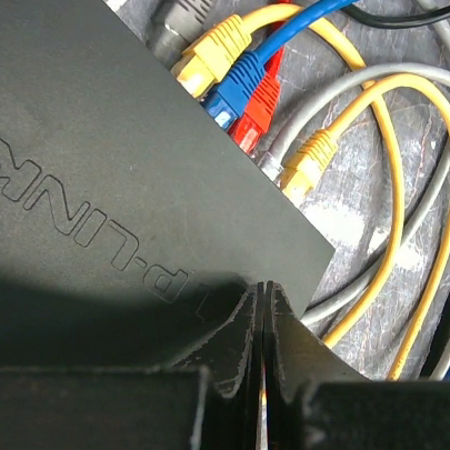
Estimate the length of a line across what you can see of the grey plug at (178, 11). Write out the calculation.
Actual size ≈ 1.5 cm
Edges: (162, 3), (203, 25)
Apparent size = sqrt((203 - 162)^2 + (25 - 3)^2) = 47 px
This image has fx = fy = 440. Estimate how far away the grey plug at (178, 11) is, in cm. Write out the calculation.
Depth = focal length * actual size / apparent size = 440 * 1.5 / 47 = 14.0 cm
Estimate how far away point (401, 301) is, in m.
0.249
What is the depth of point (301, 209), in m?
0.197
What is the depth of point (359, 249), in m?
0.222
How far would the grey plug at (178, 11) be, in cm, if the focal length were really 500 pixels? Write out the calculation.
Depth = focal length * actual size / apparent size = 500 * 1.5 / 47 = 16.0 cm
